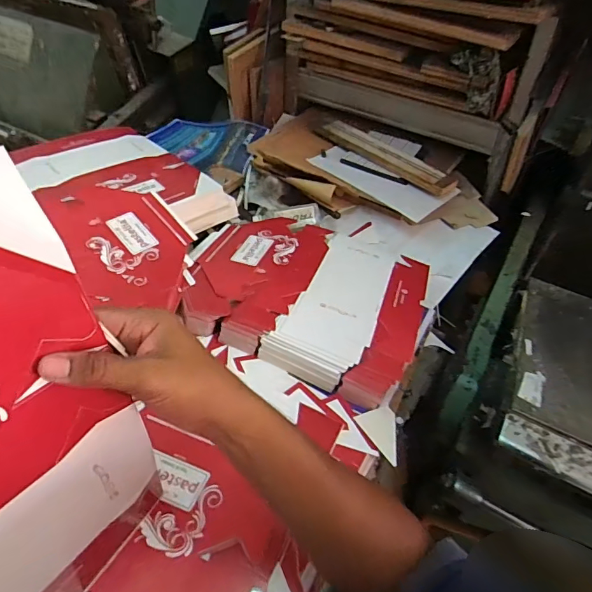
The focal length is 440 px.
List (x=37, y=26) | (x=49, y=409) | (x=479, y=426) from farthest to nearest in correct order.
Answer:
1. (x=37, y=26)
2. (x=479, y=426)
3. (x=49, y=409)

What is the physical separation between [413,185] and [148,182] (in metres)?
0.549

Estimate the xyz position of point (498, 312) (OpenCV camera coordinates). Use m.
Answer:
(0.383, 0.032, 0.822)

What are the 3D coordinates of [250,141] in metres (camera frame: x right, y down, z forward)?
(-0.112, -0.381, 1.100)

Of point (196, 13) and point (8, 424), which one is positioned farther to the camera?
point (196, 13)

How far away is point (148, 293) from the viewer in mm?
676

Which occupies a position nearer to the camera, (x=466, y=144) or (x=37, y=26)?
(x=466, y=144)

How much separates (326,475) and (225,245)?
0.513 m

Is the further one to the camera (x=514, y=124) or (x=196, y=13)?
(x=196, y=13)

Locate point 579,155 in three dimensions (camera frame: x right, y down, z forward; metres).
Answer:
(0.602, -0.299, 0.922)

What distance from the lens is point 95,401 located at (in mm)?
322

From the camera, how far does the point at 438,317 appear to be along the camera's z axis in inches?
31.84

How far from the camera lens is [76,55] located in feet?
3.967

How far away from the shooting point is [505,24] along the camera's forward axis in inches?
31.22

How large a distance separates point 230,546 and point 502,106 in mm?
957

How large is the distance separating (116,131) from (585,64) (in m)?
1.043

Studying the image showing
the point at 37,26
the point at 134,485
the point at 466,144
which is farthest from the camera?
the point at 37,26

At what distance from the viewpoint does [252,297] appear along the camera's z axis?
68.0cm

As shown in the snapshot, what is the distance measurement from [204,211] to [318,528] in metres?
0.631

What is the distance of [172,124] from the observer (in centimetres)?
125.9

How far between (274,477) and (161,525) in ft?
0.622

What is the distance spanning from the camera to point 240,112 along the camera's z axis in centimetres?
113.8

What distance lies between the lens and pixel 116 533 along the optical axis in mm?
447
